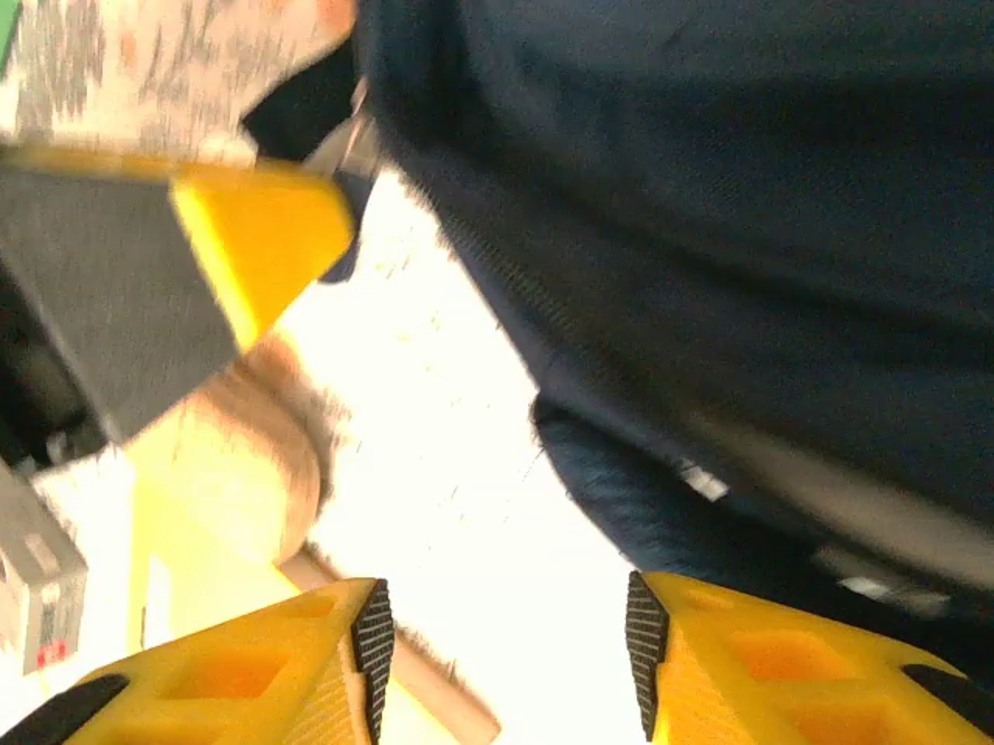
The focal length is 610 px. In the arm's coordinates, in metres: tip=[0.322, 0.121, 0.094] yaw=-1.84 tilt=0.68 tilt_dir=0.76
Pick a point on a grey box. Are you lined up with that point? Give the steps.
Grey box: pixel (42, 567)
Spot straight below the gripper: (681, 476)
Error right in the picture ~ -0.391 m
Error up in the picture ~ -0.111 m
Picture right, in the arm's axes = (cos(yaw), sin(yaw)) = (cos(-1.84), sin(-1.84)) = (-0.266, -0.964)
Picture up, in the arm's axes = (-sin(yaw), cos(yaw)) = (0.964, -0.266)
Move = error right * picture right + error up * picture up = -0.391 * (-0.266, -0.964) + (-0.111) * (0.964, -0.266) = (-0.003, 0.406) m
Target = tip + move = (0.322, 0.121) + (-0.003, 0.406) = (0.319, 0.527) m
Distance to move = sqrt((-0.003)**2 + 0.406**2) = 0.406 m
Lined up (within 0.02 m)? 0.406 >= 0.02, so no
